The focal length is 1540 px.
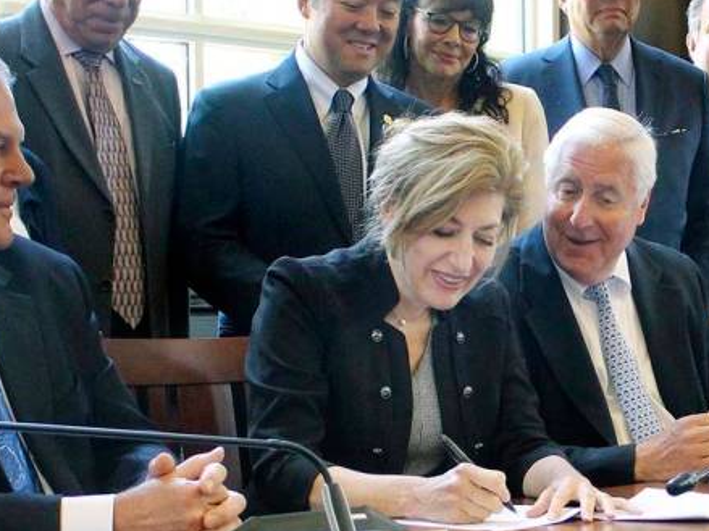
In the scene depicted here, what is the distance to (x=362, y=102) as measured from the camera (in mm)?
3133

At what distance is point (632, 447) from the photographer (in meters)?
2.51

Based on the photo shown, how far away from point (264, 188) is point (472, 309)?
64 centimetres

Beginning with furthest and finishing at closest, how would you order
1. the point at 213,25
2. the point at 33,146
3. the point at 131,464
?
the point at 213,25 → the point at 33,146 → the point at 131,464

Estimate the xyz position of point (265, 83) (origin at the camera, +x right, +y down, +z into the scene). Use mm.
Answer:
(-178, -366, 3099)

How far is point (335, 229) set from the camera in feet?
9.81

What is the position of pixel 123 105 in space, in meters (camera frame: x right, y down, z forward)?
(-0.45, -0.31, 3.05)

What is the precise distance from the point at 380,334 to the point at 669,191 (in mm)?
1458

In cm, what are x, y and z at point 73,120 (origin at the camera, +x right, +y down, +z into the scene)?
(-53, -27, 291)

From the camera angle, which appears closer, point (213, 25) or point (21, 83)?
point (21, 83)

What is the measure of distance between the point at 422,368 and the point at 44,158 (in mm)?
882

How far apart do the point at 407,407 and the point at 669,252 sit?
35.4 inches

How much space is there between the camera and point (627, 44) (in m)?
3.80

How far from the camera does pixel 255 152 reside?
3.02 metres

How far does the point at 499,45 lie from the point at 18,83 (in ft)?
7.80

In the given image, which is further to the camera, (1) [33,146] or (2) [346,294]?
(1) [33,146]

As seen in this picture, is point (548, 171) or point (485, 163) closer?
point (485, 163)

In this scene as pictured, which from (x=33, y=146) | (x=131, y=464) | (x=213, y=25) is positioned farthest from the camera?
(x=213, y=25)

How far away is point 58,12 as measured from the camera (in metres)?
2.97

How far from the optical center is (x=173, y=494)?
1813 millimetres

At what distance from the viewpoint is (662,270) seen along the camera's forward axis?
2976mm

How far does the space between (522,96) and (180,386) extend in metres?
1.29

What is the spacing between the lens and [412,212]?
236cm
